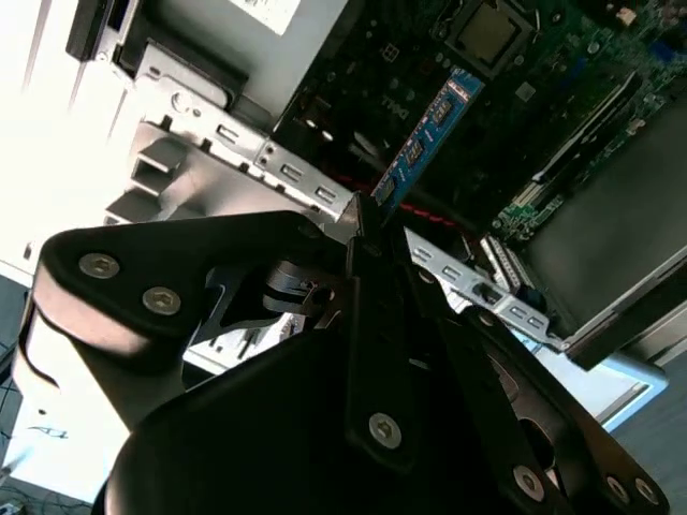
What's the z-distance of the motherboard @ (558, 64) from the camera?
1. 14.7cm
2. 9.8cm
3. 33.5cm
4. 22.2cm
3. 33.5cm
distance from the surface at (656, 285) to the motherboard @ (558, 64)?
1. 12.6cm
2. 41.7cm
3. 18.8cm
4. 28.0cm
3. 18.8cm
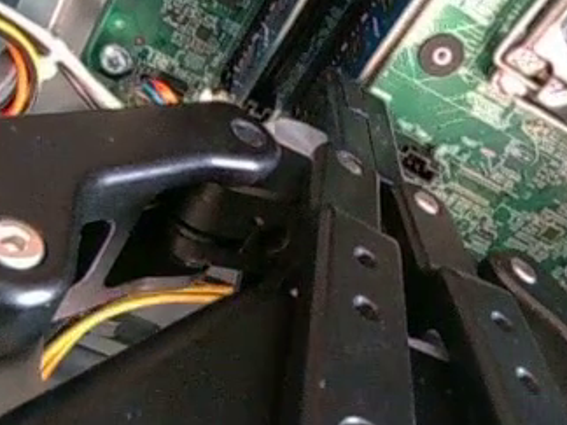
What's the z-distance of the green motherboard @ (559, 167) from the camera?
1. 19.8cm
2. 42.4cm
1. 19.8cm
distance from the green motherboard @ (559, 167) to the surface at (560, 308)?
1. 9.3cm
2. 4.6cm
1. 9.3cm
